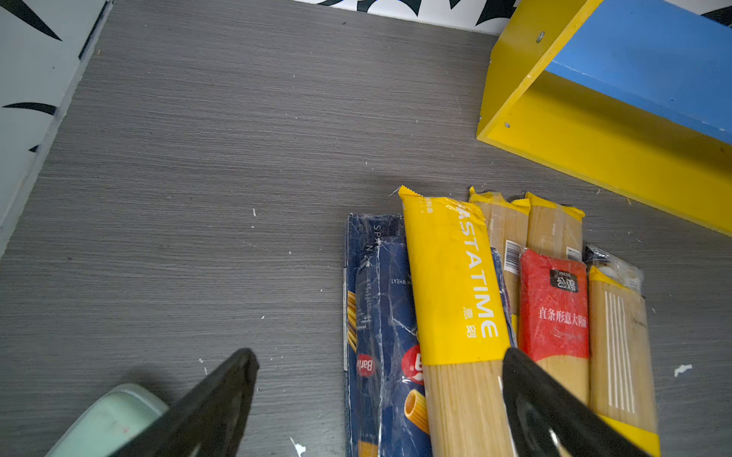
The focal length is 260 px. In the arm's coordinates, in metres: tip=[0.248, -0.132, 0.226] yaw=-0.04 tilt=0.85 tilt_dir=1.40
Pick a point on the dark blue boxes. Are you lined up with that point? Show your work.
Dark blue boxes: at (380, 317)
Going straight down, the gripper lands at: (344, 341)
Offset right in the picture ≈ 0.025 m
Offset up in the picture ≈ 0.020 m
Picture right, in the arm's axes = (cos(yaw), sin(yaw)) = (cos(-0.04), sin(-0.04)) = (0.999, -0.040)
Picture up, in the arm's axes = (-sin(yaw), cos(yaw)) = (0.040, 0.999)
Move = offset right · picture right + offset up · picture up = 0.025 · (0.999, -0.040) + 0.020 · (0.040, 0.999) = (0.026, 0.019) m
New position = tip + move = (0.248, -0.132) + (0.026, 0.019) = (0.274, -0.113) m
Length of the move = √(0.026² + 0.019²) = 0.032 m
Lined up (within 0.02 m)? 0.032 ≥ 0.02, so no
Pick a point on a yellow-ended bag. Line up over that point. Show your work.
Yellow-ended bag: at (450, 277)
Going straight down, the gripper lands at: (344, 341)
Offset right in the picture ≈ 0.086 m
Offset up in the picture ≈ 0.050 m
Picture right, in the arm's axes = (cos(yaw), sin(yaw)) = (cos(-0.04), sin(-0.04)) = (0.999, -0.040)
Picture up, in the arm's axes = (-sin(yaw), cos(yaw)) = (0.040, 0.999)
Move = offset right · picture right + offset up · picture up = 0.086 · (0.999, -0.040) + 0.050 · (0.040, 0.999) = (0.088, 0.047) m
New position = tip + move = (0.248, -0.132) + (0.088, 0.047) = (0.336, -0.085) m
Length of the move = √(0.088² + 0.047²) = 0.100 m
Lined up to begin with (within 0.02 m)? 0.100 ≥ 0.02, so no
